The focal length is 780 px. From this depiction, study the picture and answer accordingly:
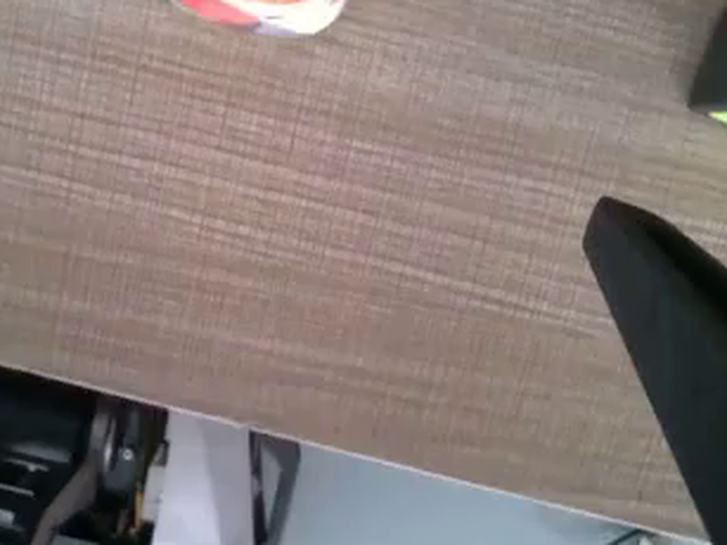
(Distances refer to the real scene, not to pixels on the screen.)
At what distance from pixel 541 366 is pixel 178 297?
116 mm

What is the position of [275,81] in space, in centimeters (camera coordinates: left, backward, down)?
(2.7, -23.8, -5.9)

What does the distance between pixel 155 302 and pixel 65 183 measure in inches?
1.91

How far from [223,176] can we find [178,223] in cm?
2.1

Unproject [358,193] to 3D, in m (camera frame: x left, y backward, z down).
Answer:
(0.002, -0.244, -0.025)

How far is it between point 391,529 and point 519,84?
3.183 feet

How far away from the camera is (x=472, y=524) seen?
3.657 feet

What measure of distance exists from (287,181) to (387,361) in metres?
0.066

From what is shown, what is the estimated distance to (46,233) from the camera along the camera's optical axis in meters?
0.241

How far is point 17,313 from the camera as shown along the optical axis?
9.62 inches

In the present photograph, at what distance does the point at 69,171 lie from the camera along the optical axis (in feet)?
0.782

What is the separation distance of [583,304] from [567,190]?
1.40 inches

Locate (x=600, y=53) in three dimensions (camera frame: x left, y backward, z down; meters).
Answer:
(-0.068, -0.242, -0.064)

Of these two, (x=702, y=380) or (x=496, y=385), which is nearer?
(x=702, y=380)

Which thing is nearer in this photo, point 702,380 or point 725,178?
point 702,380

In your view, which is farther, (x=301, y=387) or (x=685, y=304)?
(x=301, y=387)

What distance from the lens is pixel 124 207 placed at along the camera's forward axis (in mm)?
241

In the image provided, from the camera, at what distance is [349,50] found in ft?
0.780

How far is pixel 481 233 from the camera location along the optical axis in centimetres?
24.8

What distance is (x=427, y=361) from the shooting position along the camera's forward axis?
0.832 feet

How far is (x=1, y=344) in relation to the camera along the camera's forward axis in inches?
9.67
